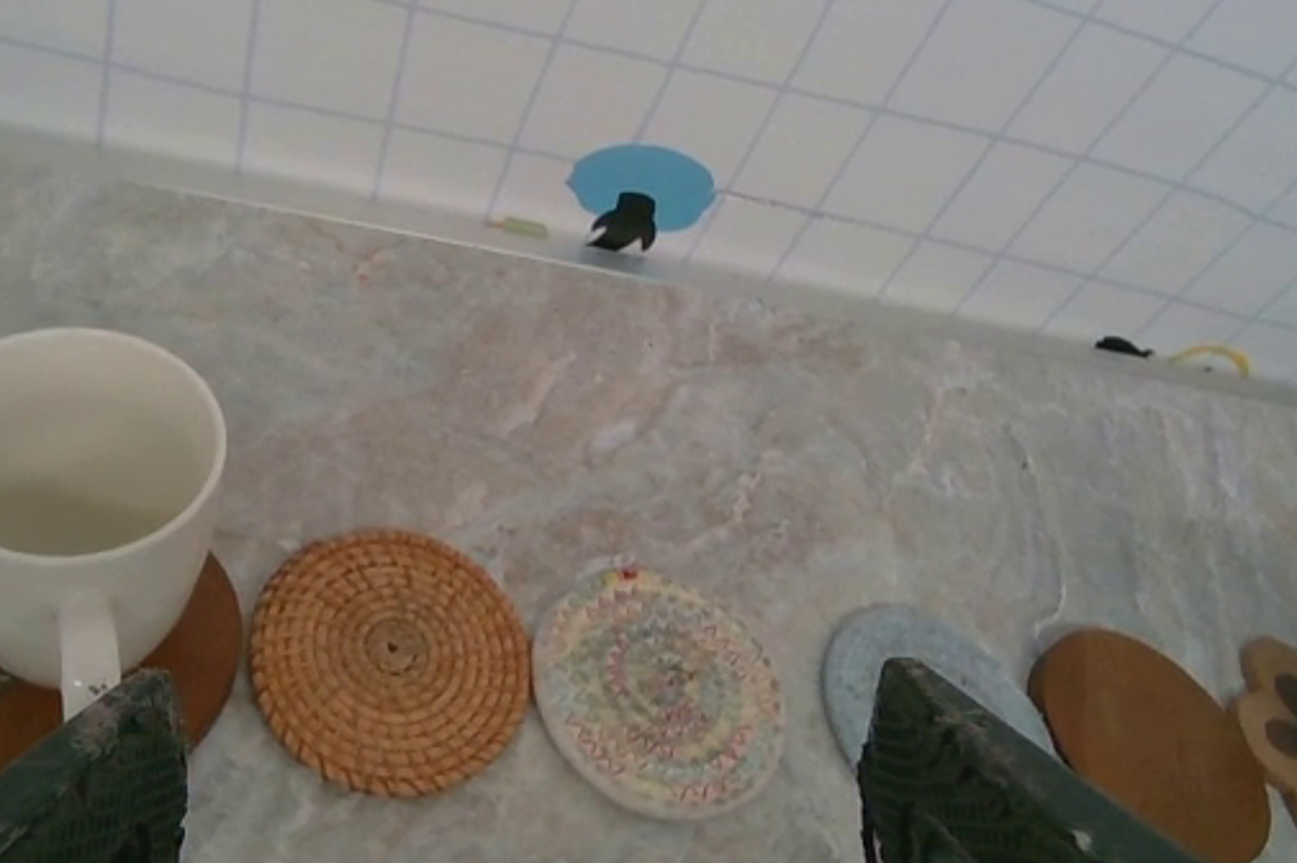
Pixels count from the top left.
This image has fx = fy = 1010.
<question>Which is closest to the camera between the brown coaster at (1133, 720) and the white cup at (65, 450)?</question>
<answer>The white cup</answer>
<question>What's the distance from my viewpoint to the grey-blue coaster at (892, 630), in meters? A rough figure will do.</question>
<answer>0.45 m</answer>
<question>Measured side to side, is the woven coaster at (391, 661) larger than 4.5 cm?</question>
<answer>Yep</answer>
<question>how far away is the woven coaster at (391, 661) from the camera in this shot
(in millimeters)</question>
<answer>375 mm</answer>
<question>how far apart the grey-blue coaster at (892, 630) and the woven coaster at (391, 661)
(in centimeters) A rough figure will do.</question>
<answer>23 cm</answer>
